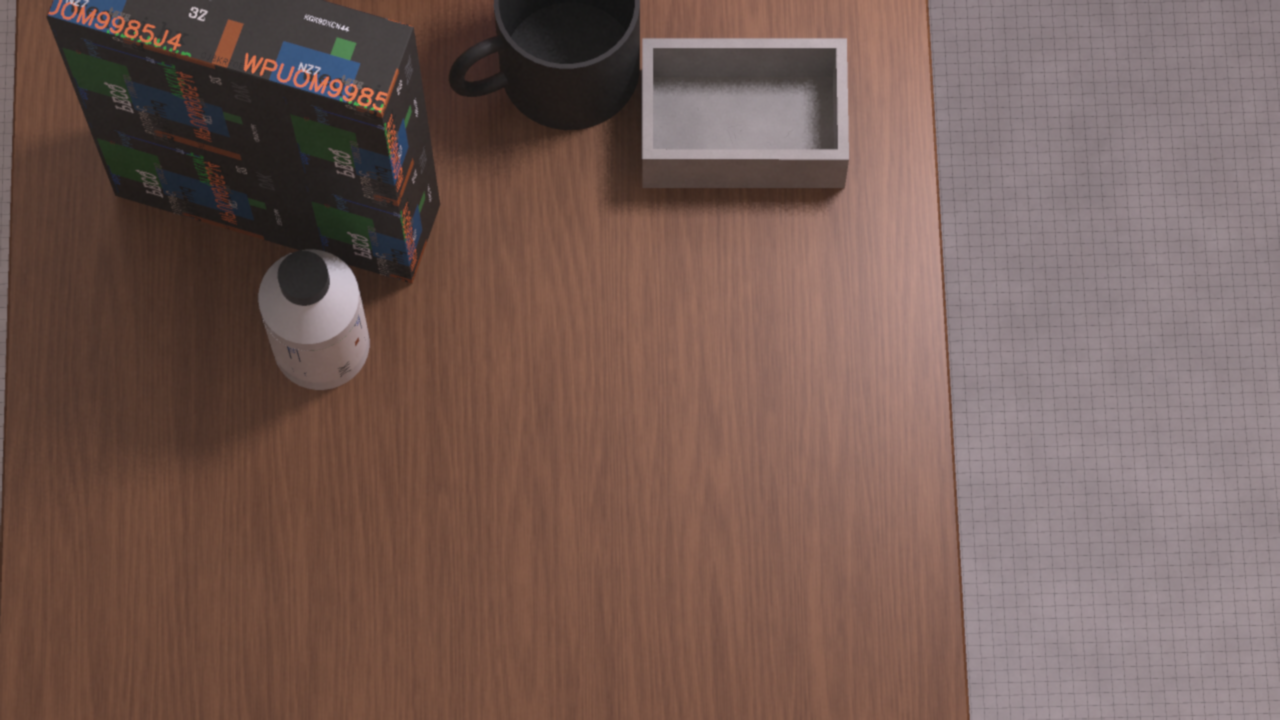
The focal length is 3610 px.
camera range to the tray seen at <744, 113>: 2.29 m
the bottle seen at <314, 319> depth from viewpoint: 2.14 m
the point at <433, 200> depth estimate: 2.25 m
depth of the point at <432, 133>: 2.29 m
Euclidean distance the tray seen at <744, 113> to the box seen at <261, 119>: 0.36 m
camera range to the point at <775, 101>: 2.30 m
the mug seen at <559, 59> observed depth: 2.30 m
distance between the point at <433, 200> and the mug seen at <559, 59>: 0.13 m
